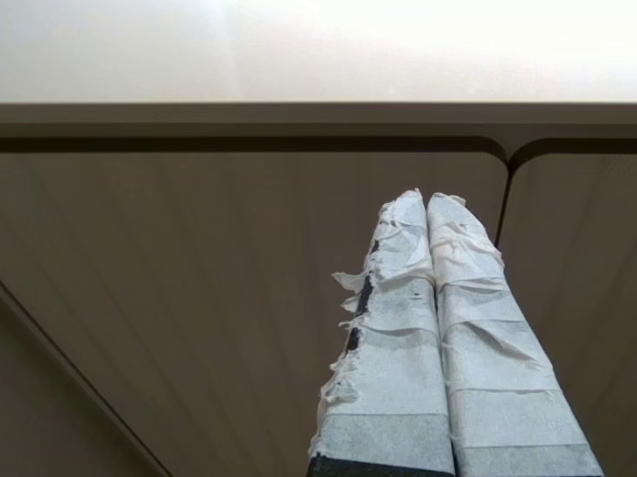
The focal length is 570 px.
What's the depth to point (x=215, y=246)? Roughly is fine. 44 centimetres
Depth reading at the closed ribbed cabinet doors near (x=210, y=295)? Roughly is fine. 49 centimetres
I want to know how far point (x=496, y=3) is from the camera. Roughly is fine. 38 centimetres
